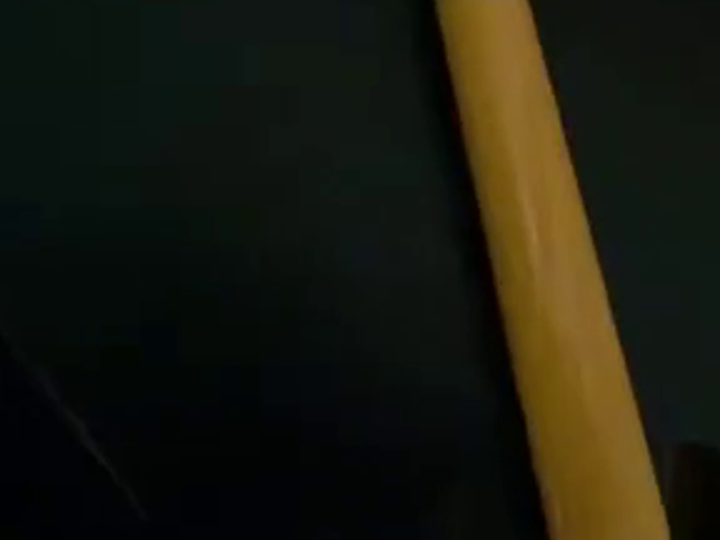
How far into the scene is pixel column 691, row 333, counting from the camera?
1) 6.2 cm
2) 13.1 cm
2)
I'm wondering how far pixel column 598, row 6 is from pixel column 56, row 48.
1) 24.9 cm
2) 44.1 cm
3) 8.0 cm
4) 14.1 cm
3)
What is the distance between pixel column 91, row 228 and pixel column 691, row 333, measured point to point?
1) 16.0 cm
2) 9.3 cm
2)
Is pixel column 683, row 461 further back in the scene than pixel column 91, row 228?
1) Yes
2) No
2)
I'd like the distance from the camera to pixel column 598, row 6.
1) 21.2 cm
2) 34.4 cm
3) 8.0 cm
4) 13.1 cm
4)
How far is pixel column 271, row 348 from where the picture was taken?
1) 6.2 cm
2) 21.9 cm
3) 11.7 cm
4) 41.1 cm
3)
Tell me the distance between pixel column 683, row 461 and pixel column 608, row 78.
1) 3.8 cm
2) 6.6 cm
2)
